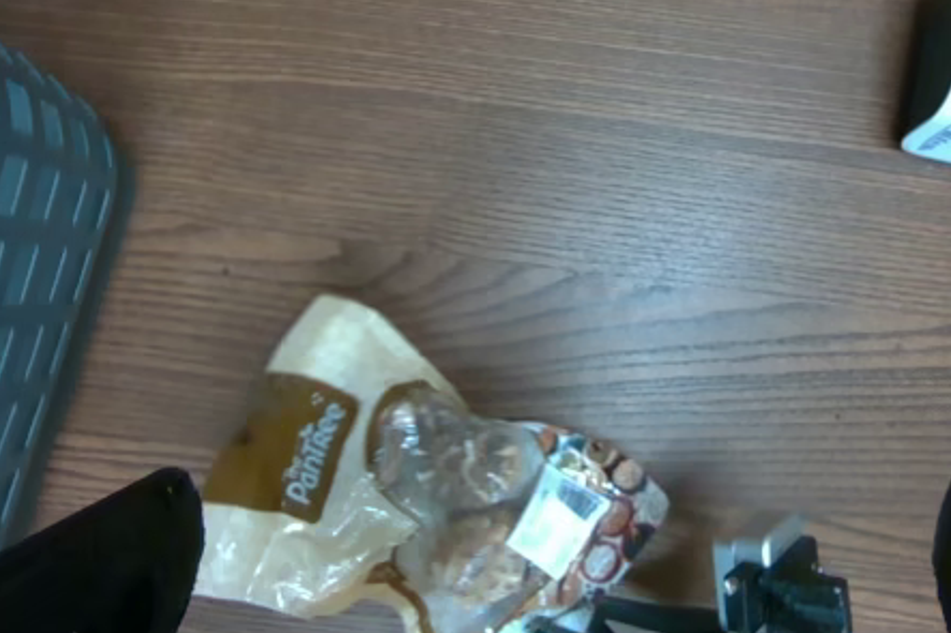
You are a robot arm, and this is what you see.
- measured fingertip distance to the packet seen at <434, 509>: 29.0 cm
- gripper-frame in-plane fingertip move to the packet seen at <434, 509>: left: 6.5 cm, then down: 20.2 cm
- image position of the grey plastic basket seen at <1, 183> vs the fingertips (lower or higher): higher
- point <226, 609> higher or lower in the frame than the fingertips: lower
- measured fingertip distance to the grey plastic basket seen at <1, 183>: 28.7 cm
